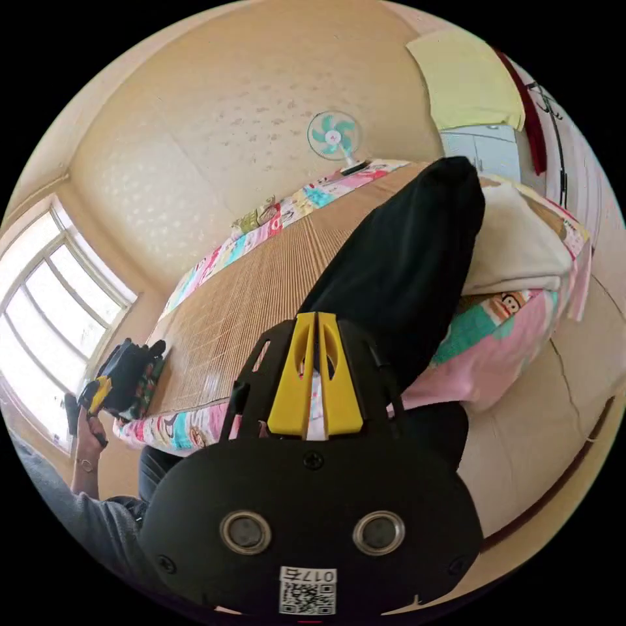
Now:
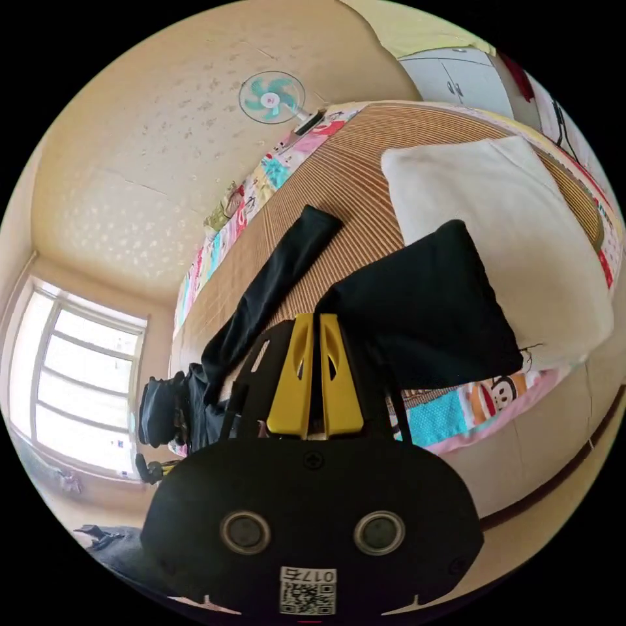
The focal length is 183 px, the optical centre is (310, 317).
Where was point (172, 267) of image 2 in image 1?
[184, 254]
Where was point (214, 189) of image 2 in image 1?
[253, 197]
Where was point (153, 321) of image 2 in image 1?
[142, 300]
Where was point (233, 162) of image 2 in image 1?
[279, 181]
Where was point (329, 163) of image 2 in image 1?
[373, 195]
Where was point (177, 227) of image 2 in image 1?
[206, 218]
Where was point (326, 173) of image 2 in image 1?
[370, 200]
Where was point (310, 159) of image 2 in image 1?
[354, 191]
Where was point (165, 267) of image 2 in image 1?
[177, 252]
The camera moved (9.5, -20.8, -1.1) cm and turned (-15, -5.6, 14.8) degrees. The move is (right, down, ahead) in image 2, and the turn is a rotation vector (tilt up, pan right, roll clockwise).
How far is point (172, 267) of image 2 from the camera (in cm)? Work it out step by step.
Match in image 1: (184, 254)
Lens distortion: too large to triangulate
Depth by eye ~ 162.7 cm
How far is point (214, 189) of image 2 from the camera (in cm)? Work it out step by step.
Match in image 1: (253, 197)
Lens distortion: too large to triangulate
Depth by eye ~ 116.5 cm
